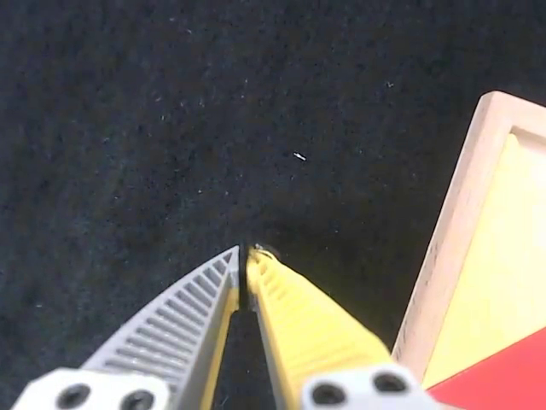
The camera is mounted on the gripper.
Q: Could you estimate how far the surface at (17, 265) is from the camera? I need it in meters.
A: Roughly 0.136 m from the viewpoint.
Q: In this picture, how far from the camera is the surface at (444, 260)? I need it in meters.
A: Roughly 0.136 m.
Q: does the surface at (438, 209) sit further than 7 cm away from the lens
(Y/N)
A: Y
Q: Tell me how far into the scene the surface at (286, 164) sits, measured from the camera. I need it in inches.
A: About 5.4 in.
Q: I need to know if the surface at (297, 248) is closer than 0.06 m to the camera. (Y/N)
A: N
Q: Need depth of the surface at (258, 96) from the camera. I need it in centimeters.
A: The depth is 13.7 cm.
